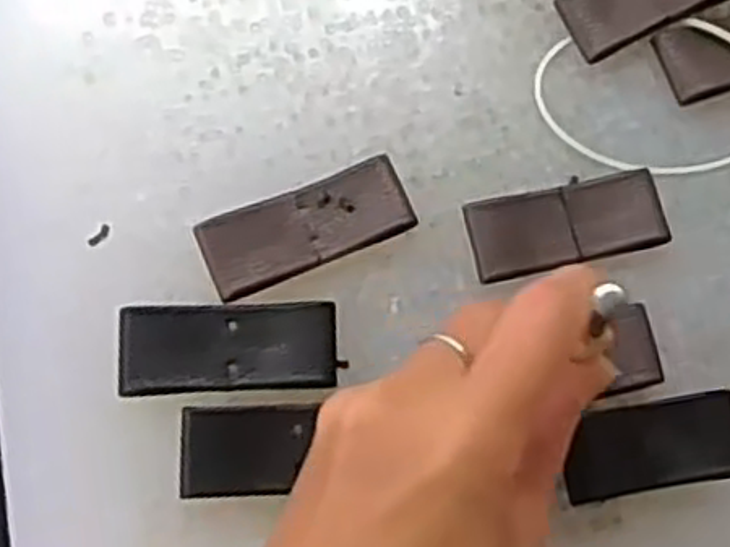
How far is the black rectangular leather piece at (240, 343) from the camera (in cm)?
31.1
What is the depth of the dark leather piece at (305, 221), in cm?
32.5
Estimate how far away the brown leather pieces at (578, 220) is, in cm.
33.6
